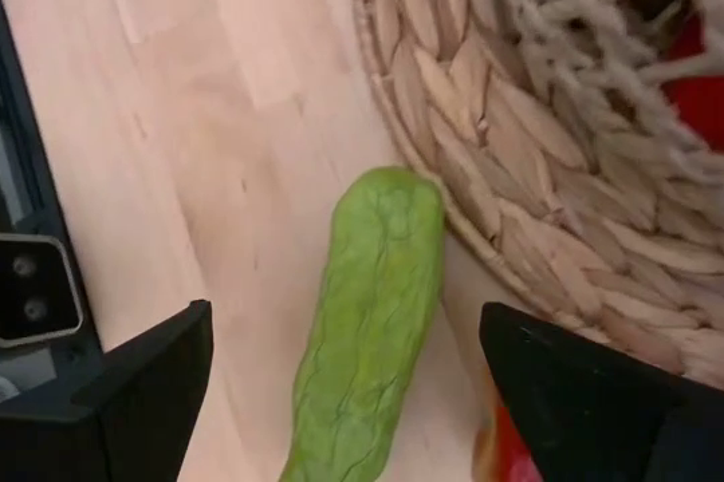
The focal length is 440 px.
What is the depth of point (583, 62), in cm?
12.2
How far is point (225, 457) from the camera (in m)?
0.187
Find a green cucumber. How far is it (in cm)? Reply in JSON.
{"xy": [384, 268], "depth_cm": 14.2}
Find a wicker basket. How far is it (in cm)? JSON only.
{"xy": [594, 196], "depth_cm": 15.5}
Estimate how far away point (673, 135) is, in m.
0.105
